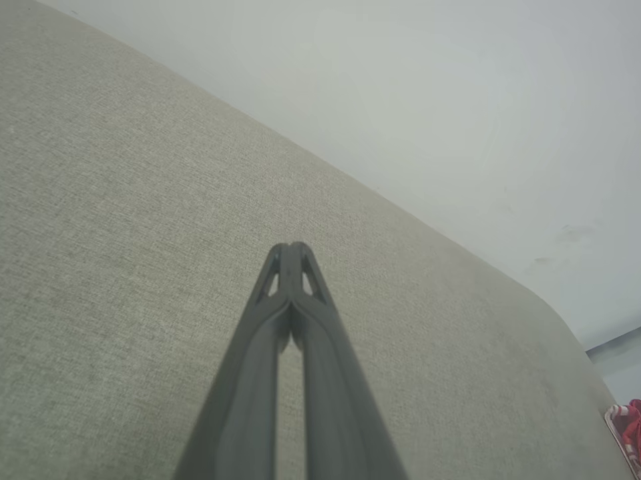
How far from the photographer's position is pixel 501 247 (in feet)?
2.751

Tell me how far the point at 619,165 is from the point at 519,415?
0.647 m

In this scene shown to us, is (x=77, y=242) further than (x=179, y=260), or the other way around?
(x=179, y=260)

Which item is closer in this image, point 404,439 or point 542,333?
point 404,439

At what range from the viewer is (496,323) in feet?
1.452

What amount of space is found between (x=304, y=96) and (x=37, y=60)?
41.4 centimetres

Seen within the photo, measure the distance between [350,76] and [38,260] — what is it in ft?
1.816

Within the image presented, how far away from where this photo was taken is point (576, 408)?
0.430 meters

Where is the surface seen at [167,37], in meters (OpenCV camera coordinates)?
(-0.266, -0.356, 0.540)

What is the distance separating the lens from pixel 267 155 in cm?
39.7

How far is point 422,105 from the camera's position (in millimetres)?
614

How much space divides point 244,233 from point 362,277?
0.421 feet

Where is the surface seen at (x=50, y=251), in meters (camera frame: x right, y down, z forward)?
(-0.155, 0.006, 0.177)

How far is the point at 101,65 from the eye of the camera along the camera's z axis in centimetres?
32.8

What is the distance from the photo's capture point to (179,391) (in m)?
0.177

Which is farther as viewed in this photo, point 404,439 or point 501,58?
point 501,58

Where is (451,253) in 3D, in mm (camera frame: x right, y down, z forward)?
(199, 20, 514)

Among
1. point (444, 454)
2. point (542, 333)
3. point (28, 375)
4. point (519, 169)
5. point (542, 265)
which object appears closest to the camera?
point (28, 375)

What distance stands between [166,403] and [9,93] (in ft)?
0.873

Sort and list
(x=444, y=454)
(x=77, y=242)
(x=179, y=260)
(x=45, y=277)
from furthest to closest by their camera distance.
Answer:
(x=444, y=454)
(x=179, y=260)
(x=77, y=242)
(x=45, y=277)

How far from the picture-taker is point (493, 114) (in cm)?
62.5

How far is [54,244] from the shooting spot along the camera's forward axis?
0.591ft

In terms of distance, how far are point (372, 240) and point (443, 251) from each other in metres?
0.164
